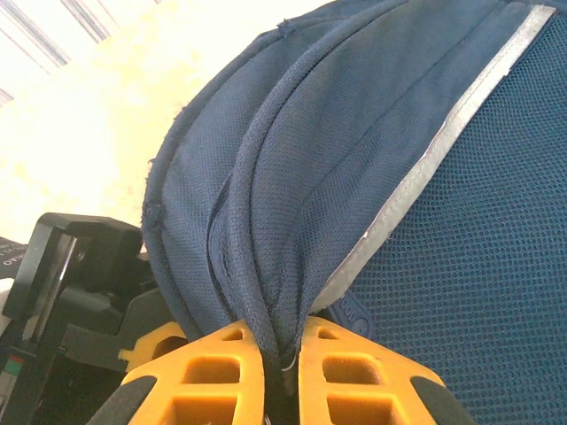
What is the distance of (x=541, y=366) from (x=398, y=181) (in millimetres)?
78

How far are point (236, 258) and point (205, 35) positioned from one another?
0.420m

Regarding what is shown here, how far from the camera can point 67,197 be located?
14.55 inches

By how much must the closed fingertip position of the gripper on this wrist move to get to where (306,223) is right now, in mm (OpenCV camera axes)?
(6, -30, 6)

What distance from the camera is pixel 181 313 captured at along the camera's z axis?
10.3 centimetres

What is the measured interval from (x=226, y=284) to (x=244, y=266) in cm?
1.8

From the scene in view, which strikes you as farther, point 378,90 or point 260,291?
point 378,90

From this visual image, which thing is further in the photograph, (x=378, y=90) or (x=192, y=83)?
(x=192, y=83)

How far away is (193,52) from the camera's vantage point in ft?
1.369

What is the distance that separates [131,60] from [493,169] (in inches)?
18.01

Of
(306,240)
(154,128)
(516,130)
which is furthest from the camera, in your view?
(154,128)

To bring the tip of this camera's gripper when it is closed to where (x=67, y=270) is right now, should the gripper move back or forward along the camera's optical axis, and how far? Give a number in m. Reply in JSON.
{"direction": "forward", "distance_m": 0.020}

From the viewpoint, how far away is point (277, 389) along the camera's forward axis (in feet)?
0.236

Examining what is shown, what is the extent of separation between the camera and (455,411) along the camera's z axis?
54mm

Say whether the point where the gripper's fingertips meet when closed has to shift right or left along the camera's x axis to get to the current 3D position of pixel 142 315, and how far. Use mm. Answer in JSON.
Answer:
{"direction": "left", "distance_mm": 45}

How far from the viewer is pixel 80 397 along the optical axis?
121mm

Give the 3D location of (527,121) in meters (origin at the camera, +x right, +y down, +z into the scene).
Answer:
(0.113, -0.041, 0.158)

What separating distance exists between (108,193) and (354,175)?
0.305 meters

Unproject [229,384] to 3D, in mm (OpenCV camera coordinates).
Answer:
(-9, 31, 61)

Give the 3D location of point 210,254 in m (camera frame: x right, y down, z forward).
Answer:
(-0.020, 0.013, 0.100)

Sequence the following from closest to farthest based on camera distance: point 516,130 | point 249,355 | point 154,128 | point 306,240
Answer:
point 249,355 → point 306,240 → point 516,130 → point 154,128

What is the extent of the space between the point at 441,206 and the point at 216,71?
32.0cm

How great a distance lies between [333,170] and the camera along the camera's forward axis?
0.380ft

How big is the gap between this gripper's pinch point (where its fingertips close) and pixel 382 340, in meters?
0.042

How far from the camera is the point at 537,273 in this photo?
12.7cm

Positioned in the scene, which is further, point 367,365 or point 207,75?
point 207,75

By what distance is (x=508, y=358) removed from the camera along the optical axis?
0.383 feet
